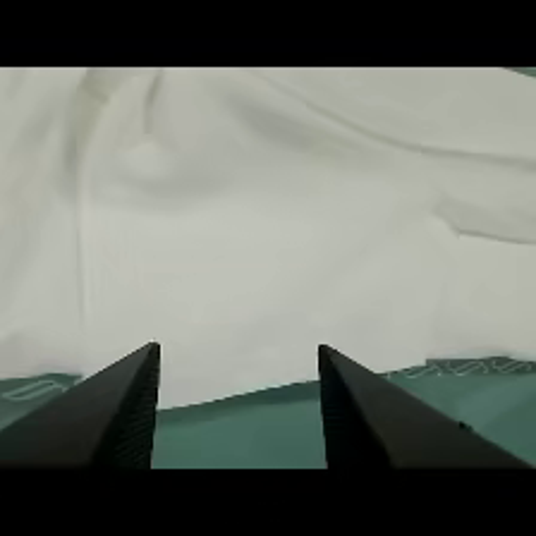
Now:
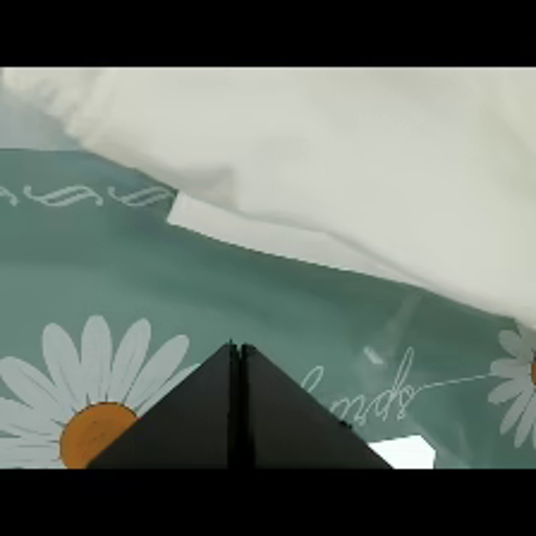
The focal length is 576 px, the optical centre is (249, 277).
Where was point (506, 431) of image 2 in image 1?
out of view
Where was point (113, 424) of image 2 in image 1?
out of view
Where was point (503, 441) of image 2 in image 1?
out of view
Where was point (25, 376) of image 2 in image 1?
out of view
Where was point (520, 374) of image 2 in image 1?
out of view
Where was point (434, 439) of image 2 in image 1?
out of view
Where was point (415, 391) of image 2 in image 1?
out of view
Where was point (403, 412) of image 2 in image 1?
out of view
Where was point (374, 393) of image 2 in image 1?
out of view
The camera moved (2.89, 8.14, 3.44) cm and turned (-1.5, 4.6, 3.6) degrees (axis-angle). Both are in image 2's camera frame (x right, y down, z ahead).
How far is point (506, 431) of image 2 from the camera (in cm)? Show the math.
Same point in image 1: out of view, so can't triangulate
Estimated depth: about 39.1 cm
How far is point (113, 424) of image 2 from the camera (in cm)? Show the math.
Same point in image 1: out of view, so can't triangulate
Estimated depth: about 26.5 cm
